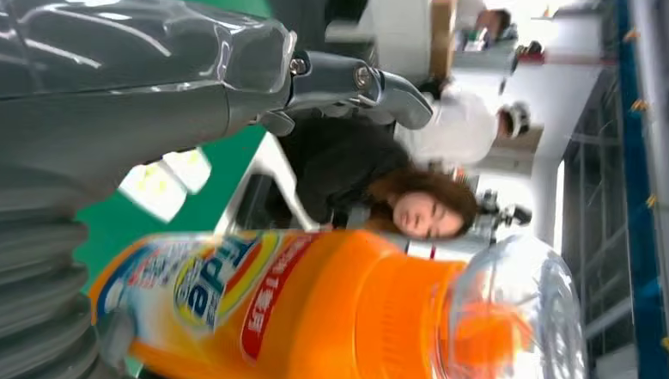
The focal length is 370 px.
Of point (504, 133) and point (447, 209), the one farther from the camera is point (504, 133).
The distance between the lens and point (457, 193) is 99 centimeters.
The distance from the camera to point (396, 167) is 97 centimeters.
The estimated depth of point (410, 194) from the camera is 99 centimeters.
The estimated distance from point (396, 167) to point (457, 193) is 18 centimeters.
